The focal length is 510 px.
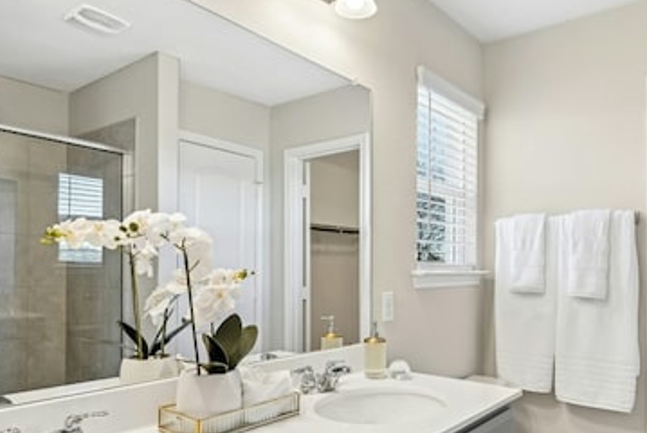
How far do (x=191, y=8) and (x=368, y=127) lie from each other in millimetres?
780

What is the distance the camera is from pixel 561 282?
7.43 ft

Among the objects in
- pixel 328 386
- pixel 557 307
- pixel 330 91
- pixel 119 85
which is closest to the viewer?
pixel 119 85

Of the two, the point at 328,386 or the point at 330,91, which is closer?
the point at 328,386

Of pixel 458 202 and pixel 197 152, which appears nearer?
pixel 197 152

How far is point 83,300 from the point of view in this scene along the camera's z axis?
1.14 m

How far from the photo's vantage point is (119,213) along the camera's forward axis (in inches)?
47.9

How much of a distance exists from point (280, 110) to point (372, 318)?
820 millimetres

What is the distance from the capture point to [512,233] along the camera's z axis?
2.44m

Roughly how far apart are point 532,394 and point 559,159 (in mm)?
1144

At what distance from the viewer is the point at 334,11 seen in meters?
1.85

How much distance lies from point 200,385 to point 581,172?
2.00 m

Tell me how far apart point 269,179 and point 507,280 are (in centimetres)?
140

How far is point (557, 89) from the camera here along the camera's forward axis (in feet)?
8.11

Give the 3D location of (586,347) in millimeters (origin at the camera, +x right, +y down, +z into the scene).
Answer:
(1170, 583, 2154)

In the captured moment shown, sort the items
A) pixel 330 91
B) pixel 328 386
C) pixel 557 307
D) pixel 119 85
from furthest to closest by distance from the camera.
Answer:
pixel 557 307, pixel 330 91, pixel 328 386, pixel 119 85

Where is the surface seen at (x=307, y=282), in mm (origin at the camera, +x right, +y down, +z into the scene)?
(-50, 228, 1708)

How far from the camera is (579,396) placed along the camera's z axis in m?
2.15

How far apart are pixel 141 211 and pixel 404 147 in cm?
121

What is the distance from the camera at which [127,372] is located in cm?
120

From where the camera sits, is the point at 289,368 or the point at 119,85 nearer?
the point at 119,85

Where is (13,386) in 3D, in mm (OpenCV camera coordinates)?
(-618, 345, 1023)

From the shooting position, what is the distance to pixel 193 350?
1.28 meters
